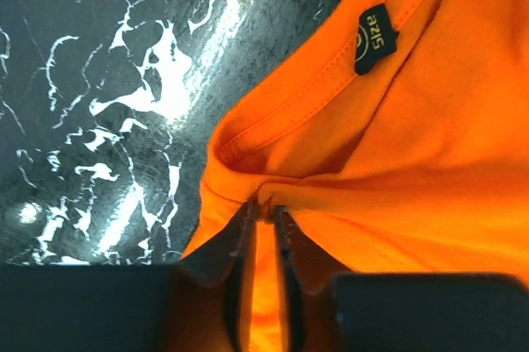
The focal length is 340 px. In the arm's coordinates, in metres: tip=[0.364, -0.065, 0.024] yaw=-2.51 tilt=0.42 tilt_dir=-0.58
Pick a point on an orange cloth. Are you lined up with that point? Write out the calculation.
Orange cloth: pixel (409, 165)
Where the gripper would land: (264, 215)
Gap right in the image ≈ 0.056 m
Gap up in the image ≈ 0.029 m
Image right, in the arm's axes = (cos(yaw), sin(yaw)) = (cos(-2.51), sin(-2.51)) = (-0.807, -0.590)
Image up, in the arm's axes = (-sin(yaw), cos(yaw)) = (0.590, -0.807)
Move = gap right × image right + gap up × image up = 0.056 × (-0.807, -0.590) + 0.029 × (0.590, -0.807) = (-0.028, -0.056) m
Target = tip + move = (0.364, -0.065) + (-0.028, -0.056) = (0.336, -0.121) m
Length of the move = √((-0.028)² + (-0.056)²) = 0.063 m
Lined up (within 0.02 m)? 0.063 ≥ 0.02, so no
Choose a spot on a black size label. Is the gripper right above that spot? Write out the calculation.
Black size label: pixel (376, 44)
Where the gripper would land: (264, 215)
Gap right in the image ≈ 0.038 m
Gap up in the image ≈ 0.071 m
Image right, in the arm's axes = (cos(yaw), sin(yaw)) = (cos(-2.51), sin(-2.51)) = (-0.807, -0.590)
Image up, in the arm's axes = (-sin(yaw), cos(yaw)) = (0.590, -0.807)
Move = gap right × image right + gap up × image up = 0.038 × (-0.807, -0.590) + 0.071 × (0.590, -0.807) = (0.011, -0.080) m
Target = tip + move = (0.364, -0.065) + (0.011, -0.080) = (0.375, -0.145) m
Length of the move = √(0.011² + (-0.080)²) = 0.081 m
Lined up (within 0.02 m)? 0.081 ≥ 0.02, so no
